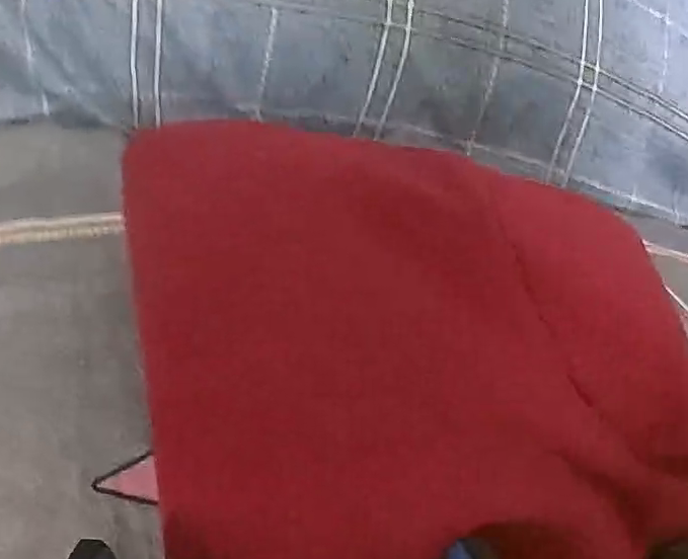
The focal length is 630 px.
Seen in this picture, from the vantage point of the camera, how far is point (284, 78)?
394mm

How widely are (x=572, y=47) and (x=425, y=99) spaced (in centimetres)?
12.9

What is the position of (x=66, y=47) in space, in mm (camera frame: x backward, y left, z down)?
(-333, 159, -145)

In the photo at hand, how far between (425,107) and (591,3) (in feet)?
0.538

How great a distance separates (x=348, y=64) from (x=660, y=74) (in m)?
0.272

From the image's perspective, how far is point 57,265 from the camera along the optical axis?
259 millimetres

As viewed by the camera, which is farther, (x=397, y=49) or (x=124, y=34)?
(x=397, y=49)

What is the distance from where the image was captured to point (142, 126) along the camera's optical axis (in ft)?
1.250

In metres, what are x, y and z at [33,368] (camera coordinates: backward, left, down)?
(-0.213, 0.115, 0.031)

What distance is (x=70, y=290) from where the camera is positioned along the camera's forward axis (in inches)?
9.85

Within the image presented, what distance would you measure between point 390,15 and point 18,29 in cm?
23.1

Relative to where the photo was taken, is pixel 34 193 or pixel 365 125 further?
pixel 365 125

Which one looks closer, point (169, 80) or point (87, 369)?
point (87, 369)

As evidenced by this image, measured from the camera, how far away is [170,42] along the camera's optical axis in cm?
35.6

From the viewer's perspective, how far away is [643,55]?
454mm

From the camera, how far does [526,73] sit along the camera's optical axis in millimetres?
435

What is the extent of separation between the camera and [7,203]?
0.928ft
